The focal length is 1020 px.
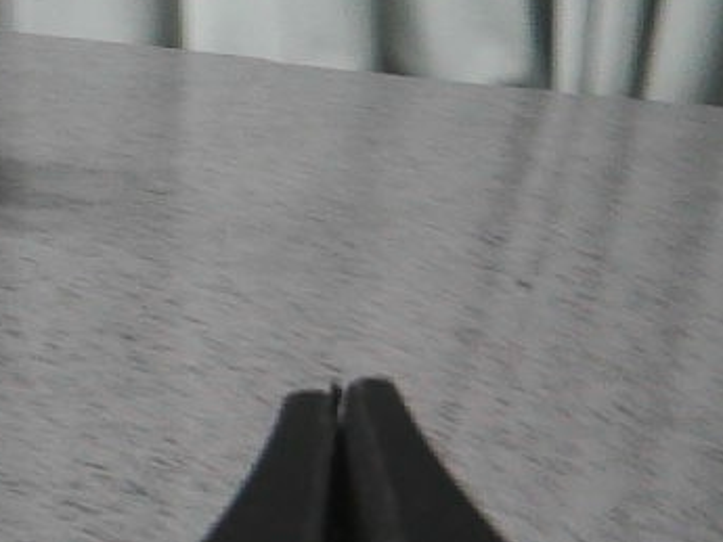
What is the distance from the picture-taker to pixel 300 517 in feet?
0.282

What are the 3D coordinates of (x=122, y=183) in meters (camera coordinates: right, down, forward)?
(-0.114, -0.042, 0.487)

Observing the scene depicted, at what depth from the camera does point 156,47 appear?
67.2 centimetres

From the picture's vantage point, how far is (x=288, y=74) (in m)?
0.638

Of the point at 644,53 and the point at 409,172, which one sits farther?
the point at 644,53

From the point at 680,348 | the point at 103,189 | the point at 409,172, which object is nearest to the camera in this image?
the point at 680,348

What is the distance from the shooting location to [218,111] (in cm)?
57.3

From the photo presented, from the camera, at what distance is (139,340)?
14.58 inches

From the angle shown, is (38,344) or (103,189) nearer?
(38,344)

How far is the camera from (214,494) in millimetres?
303

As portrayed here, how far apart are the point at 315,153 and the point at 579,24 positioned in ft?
0.690

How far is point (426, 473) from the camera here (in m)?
0.093

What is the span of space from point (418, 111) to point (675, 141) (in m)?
0.144

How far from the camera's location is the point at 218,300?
0.398 m

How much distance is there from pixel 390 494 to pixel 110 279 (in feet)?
1.093

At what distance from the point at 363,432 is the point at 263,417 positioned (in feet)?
0.785

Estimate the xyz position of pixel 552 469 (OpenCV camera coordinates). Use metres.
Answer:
(0.058, 0.060, 0.321)

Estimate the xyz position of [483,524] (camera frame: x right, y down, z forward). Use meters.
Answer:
(0.010, 0.020, 0.086)

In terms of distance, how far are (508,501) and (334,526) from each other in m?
0.226

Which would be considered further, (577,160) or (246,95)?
(246,95)

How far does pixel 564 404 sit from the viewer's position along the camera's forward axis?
350 millimetres

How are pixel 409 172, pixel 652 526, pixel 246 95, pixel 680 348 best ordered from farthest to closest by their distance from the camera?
pixel 246 95
pixel 409 172
pixel 680 348
pixel 652 526

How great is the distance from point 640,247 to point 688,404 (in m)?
0.116
